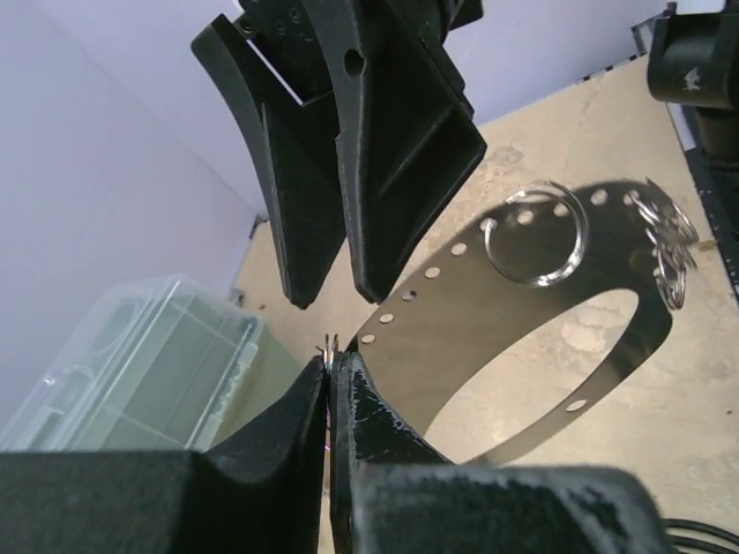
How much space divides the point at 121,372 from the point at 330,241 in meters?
0.325

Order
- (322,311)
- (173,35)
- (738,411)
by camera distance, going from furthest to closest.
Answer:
(173,35) → (322,311) → (738,411)

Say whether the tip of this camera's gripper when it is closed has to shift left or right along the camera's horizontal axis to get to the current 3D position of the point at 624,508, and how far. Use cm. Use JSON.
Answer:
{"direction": "right", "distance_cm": 2.7}

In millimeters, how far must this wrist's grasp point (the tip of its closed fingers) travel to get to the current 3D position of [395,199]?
67

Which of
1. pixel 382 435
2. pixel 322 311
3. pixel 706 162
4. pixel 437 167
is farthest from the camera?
pixel 322 311

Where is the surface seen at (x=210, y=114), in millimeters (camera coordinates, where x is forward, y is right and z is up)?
(882, -284, 290)

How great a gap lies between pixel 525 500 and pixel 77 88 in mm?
947

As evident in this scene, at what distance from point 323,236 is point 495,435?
0.960 ft

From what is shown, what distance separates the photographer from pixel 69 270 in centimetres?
70.1

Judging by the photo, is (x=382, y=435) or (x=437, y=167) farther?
(x=437, y=167)

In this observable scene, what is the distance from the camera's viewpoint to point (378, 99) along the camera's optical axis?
0.572ft

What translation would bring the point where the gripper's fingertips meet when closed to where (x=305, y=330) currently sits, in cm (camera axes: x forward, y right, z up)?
(53.8, -8.0, -4.9)

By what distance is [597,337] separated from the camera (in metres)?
0.428

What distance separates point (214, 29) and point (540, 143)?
1.735 feet

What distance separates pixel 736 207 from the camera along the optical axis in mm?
417

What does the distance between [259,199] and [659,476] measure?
0.866 metres

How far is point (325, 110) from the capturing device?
21.7 cm

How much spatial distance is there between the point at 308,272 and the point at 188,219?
76.6 centimetres

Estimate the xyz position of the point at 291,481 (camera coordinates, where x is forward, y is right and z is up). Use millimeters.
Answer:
(69, -11, -29)

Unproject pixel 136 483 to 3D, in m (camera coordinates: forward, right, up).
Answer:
(0.033, -0.016, -0.014)

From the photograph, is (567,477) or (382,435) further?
(382,435)

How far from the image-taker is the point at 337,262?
743 millimetres

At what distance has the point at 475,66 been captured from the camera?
2.386 ft

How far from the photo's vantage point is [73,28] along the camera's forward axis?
31.21 inches

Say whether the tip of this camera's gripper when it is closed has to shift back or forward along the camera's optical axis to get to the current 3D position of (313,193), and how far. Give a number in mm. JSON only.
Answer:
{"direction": "forward", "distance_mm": 66}

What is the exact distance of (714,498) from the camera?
0.315m

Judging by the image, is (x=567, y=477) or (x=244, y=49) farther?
(x=244, y=49)
